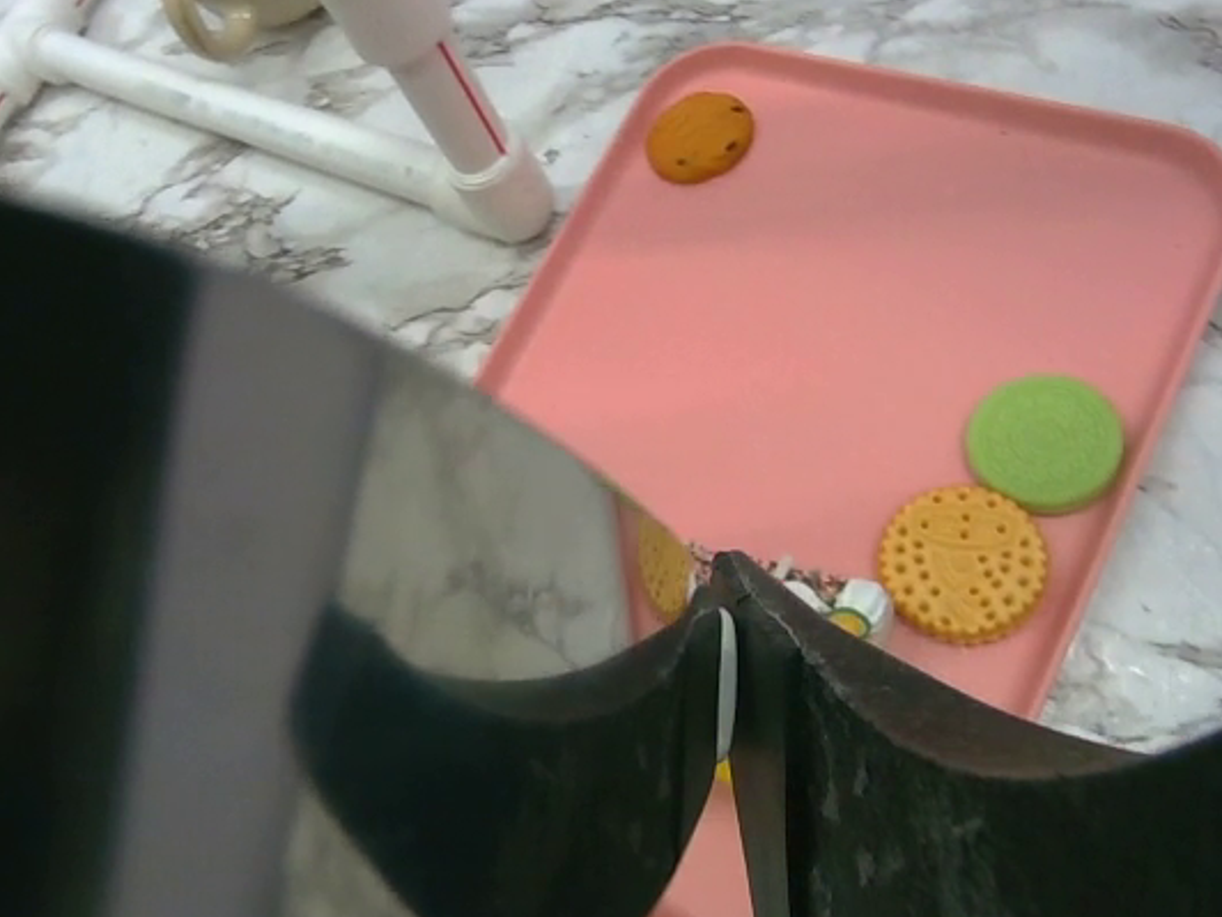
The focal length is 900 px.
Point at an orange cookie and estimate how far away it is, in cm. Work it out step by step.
Pixel: (701, 136)
Endpoints: (648, 163), (749, 113)
Size in the image = √((749 − 648)² + (163 − 113)²) = 113 px
Actual size ≈ 4.4 cm
Distance = focal length × actual size / size in the image = 900 × 4.4 / 113 = 35.0 cm
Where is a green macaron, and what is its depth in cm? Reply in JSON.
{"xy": [1043, 442], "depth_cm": 27.8}
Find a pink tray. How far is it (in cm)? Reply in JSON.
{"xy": [908, 293], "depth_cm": 31.7}
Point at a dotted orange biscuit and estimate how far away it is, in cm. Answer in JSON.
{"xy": [961, 564], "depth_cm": 27.1}
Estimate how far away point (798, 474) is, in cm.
30.8
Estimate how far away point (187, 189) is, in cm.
46.6
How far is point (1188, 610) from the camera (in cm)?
26.0
